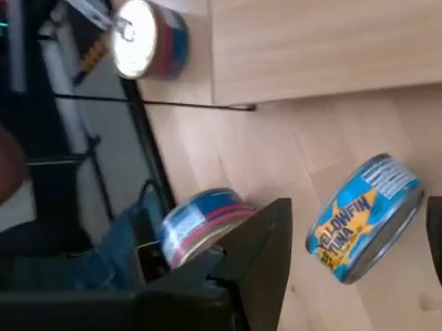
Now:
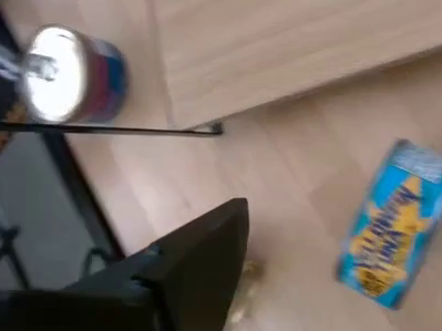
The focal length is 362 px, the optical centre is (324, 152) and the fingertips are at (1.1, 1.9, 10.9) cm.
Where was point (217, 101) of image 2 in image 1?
[249, 88]
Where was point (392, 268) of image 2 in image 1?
[340, 254]
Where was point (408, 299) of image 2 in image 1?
[359, 279]
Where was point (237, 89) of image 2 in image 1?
[265, 83]
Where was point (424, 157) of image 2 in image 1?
[388, 174]
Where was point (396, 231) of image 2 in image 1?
[347, 229]
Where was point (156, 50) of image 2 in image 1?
[209, 32]
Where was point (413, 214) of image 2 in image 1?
[363, 219]
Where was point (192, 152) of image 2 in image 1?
[229, 120]
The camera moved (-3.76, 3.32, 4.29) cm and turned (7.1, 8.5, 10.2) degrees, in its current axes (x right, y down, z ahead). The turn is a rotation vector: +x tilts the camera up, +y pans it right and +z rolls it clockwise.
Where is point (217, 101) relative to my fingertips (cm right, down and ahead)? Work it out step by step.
Match in image 1: (249, 88)
Lens distortion: small
Without the rotation = (249, 88) rotated by (-7.1, -8.5, -10.2) degrees = (186, 151)
Parallax in y = 151 - 101 = 50 px
Pixels from centre = 151 - 152 = -1 px
Depth = (focal length * move down - pixels from centre * move ahead) / parallax = (362 * 3.32 - (-1) * 4.29) / 50 = (1201.84 - (-4.29)) / 50 = 1206.13 / 50 = 24.1 cm
Right of the camera = (x - centre x) * depth / focal length = (217 - 324) * 24.1 / 362 = -7.1 cm
Down from the camera = (y - centre y) * depth / focal length = (101 - 152) * 24.1 / 362 = -3.4 cm
Offset = (right, down, depth) - fingertips = (-7.1, -3.4, 24.1) - (1.1, 1.9, 10.9) = (-8.2, -5.3, 13.2) cm
Would closing now pinch that exact spot? no
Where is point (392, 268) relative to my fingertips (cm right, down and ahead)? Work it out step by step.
Match in image 1: (340, 254)
Lens distortion: small
Without the rotation = (340, 254) rotated by (-7.1, -8.5, -10.2) degrees = (309, 305)
Parallax in x = 309 - 392 = -83 px
Pixels from centre = 309 - 324 = -15 px
Depth = (focal length * move right - pixels from centre * move ahead) / parallax = (362 * (-3.76) - (-15) * 4.29) / (-83) = (-1361.12 - (-64.35)) / (-83) = -1296.77 / (-83) = 15.6 cm
Right of the camera = (x - centre x) * depth / focal length = (392 - 324) * 15.6 / 362 = 2.9 cm
Down from the camera = (y - centre y) * depth / focal length = (268 - 152) * 15.6 / 362 = 5.0 cm
Offset = (right, down, depth) - fingertips = (2.9, 5.0, 15.6) - (1.1, 1.9, 10.9) = (1.8, 3.1, 4.7) cm
Would closing now pinch that exact spot? no
